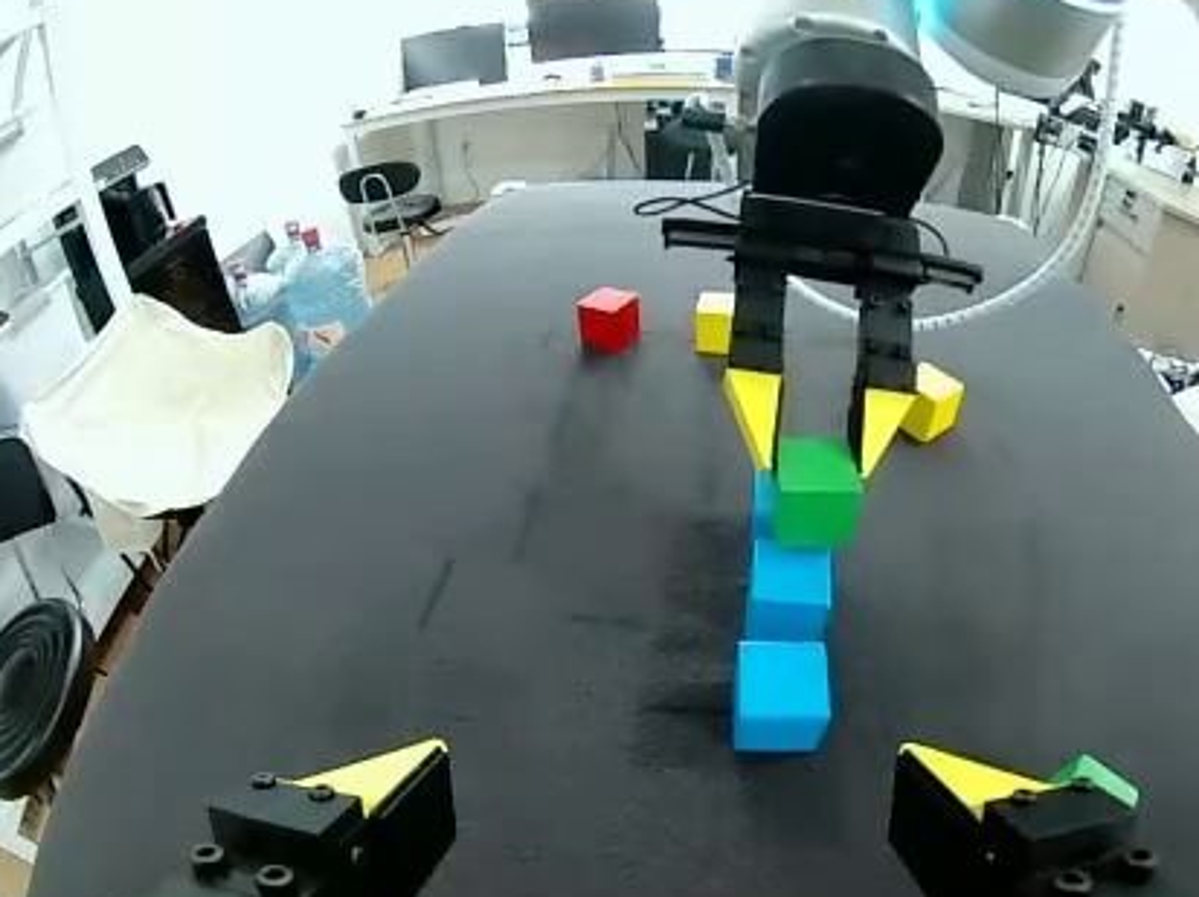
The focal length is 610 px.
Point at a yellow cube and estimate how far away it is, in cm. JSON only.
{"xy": [936, 393], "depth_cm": 31.0}
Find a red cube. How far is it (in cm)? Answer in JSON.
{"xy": [605, 312], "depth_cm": 37.5}
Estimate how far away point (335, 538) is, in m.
0.29
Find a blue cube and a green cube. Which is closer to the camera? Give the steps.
Blue cube: pixel (779, 692), depth: about 19.7 cm
Green cube: pixel (820, 480), depth: about 21.7 cm
Comparison: 19.7 < 21.7
Closer: blue cube
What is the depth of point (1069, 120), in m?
1.48
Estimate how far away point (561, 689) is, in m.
0.23
